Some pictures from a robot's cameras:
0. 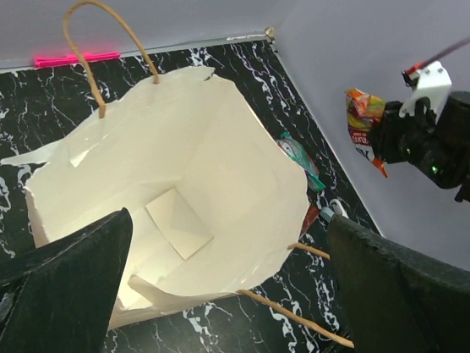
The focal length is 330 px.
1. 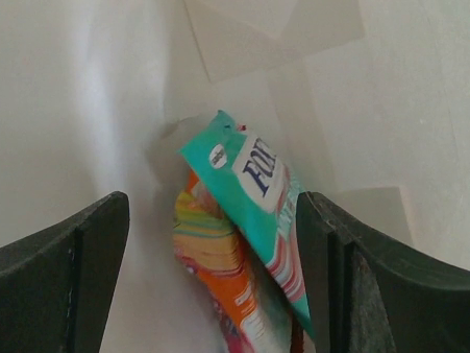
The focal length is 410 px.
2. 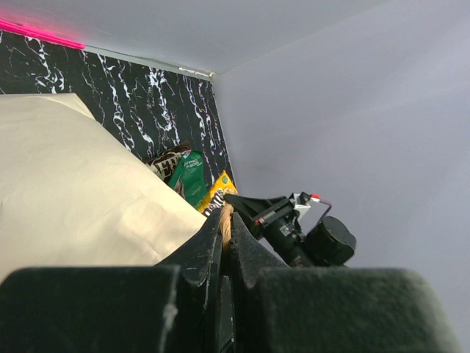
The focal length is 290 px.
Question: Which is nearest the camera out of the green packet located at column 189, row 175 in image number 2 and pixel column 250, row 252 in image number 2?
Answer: Pixel column 250, row 252 in image number 2.

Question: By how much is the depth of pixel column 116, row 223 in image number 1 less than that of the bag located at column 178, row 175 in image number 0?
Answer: 17.0 inches.

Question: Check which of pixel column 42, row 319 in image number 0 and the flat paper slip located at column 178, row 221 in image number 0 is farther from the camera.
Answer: The flat paper slip located at column 178, row 221 in image number 0.

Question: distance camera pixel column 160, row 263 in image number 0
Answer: 21.6 inches.

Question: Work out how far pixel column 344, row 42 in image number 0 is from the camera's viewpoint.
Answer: 31.6 inches.

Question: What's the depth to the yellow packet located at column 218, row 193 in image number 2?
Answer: 22.1 inches.

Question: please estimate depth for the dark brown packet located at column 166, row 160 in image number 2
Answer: 23.8 inches.

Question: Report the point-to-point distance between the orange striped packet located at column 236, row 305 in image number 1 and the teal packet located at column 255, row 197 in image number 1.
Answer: 2.2 inches.

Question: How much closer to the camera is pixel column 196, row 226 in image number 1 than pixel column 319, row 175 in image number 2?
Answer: 23.9 inches.

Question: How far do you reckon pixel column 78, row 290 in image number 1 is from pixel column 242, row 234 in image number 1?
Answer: 4.8 inches.

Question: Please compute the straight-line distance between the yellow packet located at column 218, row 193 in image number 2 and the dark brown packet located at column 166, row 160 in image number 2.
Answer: 5.3 inches.

